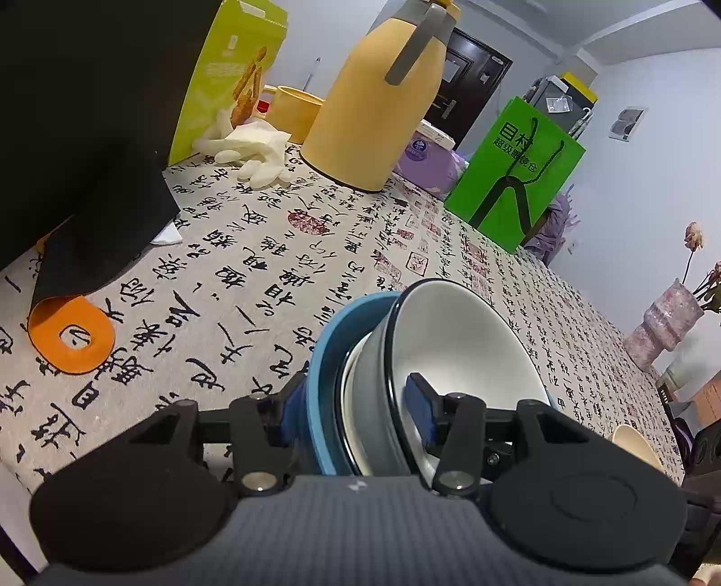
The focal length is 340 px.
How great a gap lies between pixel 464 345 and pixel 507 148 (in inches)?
20.64

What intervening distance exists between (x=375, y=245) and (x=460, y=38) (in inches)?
191.18

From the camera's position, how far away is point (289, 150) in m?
0.460

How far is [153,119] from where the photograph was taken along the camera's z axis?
0.695 ft

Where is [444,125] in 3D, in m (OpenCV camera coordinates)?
(1.206, -2.439, 4.150)

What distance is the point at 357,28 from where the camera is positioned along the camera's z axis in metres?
2.018

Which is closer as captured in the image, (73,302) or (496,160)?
(73,302)

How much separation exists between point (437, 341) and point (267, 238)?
176 millimetres

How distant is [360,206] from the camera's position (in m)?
0.421

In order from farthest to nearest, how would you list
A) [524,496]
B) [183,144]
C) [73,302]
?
[183,144] → [73,302] → [524,496]

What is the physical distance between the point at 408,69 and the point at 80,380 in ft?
1.396

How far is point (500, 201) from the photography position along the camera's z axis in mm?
587

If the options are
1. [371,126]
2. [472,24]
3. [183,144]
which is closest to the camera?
[183,144]

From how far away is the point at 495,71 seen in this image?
355.5cm

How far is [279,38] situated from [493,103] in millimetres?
4622

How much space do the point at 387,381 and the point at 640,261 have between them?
170.9cm

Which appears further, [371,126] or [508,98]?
[508,98]

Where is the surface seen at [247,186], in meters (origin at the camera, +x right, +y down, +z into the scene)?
(-0.116, -0.118, 0.327)

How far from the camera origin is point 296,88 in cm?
237.4

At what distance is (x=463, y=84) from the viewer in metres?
3.780

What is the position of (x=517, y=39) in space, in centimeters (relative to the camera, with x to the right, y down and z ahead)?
(215.2, -352.5, 315.0)

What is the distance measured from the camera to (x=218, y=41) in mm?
225

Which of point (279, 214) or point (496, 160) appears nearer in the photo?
point (279, 214)
